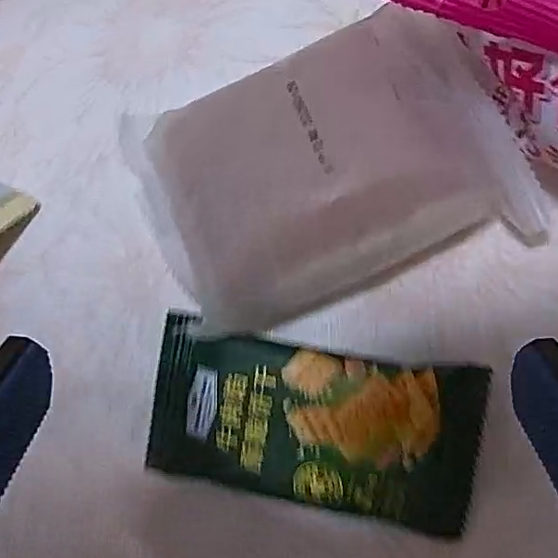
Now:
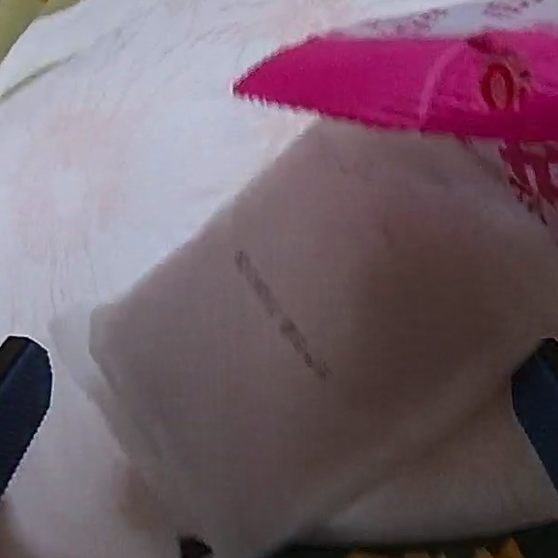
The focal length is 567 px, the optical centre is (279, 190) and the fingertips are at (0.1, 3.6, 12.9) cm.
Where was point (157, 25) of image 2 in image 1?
out of view
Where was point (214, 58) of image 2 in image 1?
out of view
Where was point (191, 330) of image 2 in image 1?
[239, 129]
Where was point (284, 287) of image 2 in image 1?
[317, 110]
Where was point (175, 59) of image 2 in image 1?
out of view
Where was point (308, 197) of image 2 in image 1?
[350, 55]
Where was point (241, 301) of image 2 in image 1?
[283, 117]
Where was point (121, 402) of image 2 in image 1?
[162, 184]
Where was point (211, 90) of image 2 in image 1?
out of view
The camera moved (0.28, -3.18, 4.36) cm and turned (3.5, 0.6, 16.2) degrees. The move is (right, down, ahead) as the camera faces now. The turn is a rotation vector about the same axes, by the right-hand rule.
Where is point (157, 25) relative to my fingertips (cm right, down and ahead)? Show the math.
In image 1: out of view, so can't triangulate
Estimated depth ≈ 18.2 cm
Right of the camera ≈ -4.1 cm
Down from the camera ≈ -5.6 cm
From the fingertips = (right, down, depth) - fingertips = (-4.1, -5.6, 18.2) - (0.1, 3.6, 12.9) = (-4.2, -9.2, 5.3) cm
Between the fingers? no
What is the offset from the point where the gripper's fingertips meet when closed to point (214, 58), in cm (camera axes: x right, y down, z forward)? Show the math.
In image 1: out of view, so can't triangulate
Estimated depth ≈ 16.7 cm
Right of the camera = (x - centre x) · depth / focal length = (214 - 279) · 16.7 / 567 = -1.9 cm
Down from the camera = (y - centre y) · depth / focal length = (58 - 190) · 16.7 / 567 = -3.9 cm
From the fingertips = (right, down, depth) - fingertips = (-1.9, -3.9, 16.7) - (0.1, 3.6, 12.9) = (-2.0, -7.5, 3.8) cm
Between the fingers? no
